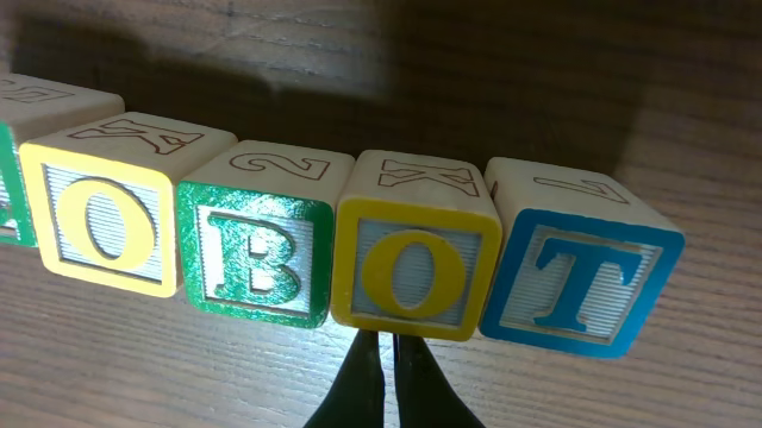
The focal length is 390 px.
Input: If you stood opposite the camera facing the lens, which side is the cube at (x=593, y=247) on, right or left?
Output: left
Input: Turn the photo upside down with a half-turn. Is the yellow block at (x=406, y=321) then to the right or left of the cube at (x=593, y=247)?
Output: right
